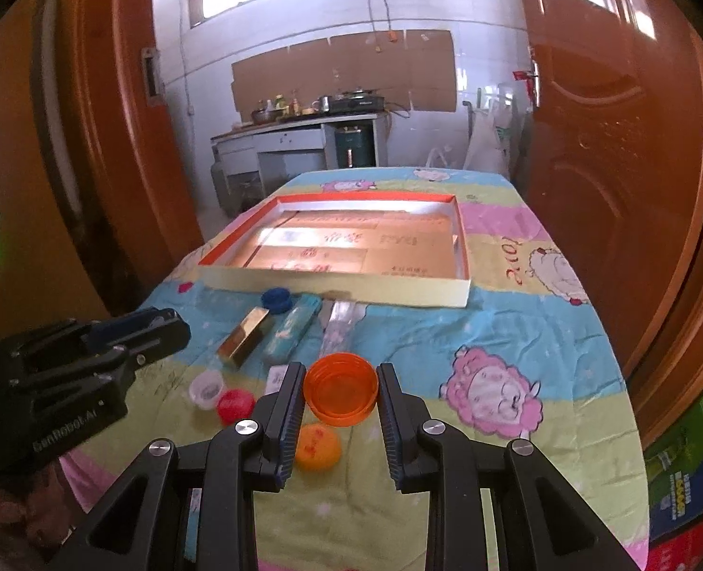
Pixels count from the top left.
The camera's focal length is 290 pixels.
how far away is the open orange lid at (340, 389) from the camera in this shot Around 107 mm
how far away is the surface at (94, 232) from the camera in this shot Around 273 mm
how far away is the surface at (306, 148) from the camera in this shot Around 1726 mm
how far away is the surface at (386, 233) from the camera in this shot Around 374 mm
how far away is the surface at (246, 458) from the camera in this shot Around 63 mm
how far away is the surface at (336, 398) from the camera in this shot Around 105 mm
